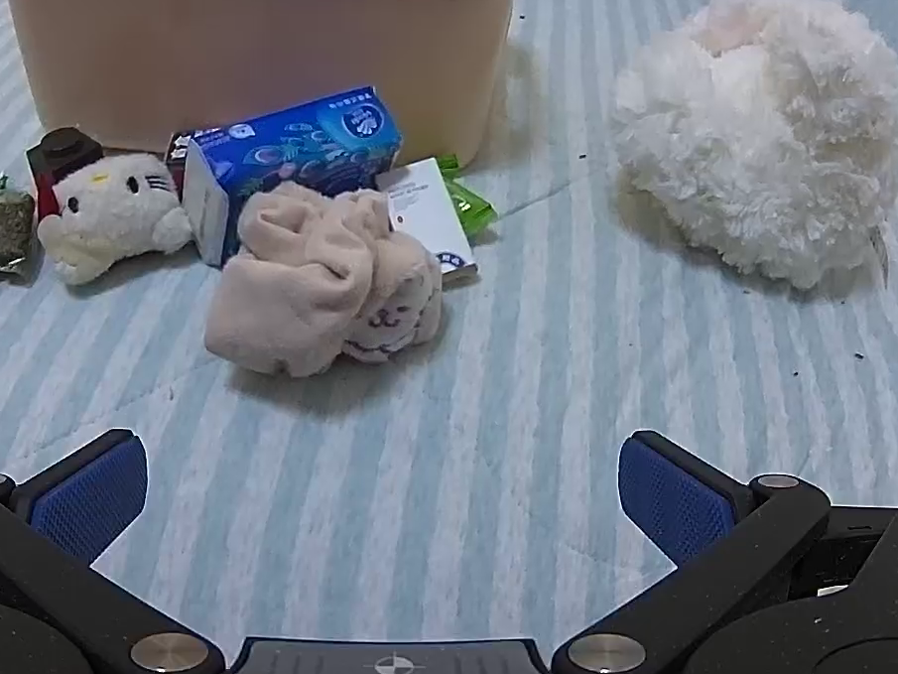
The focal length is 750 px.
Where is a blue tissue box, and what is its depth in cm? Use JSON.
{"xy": [289, 161], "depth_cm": 30.9}
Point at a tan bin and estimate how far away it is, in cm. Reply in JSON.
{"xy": [259, 37], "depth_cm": 34.8}
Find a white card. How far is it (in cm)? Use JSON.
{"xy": [433, 215], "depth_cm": 34.4}
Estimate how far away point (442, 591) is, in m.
0.239
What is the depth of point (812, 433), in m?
0.287
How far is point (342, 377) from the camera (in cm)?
30.5
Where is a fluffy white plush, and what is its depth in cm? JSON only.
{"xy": [765, 136], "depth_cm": 31.8}
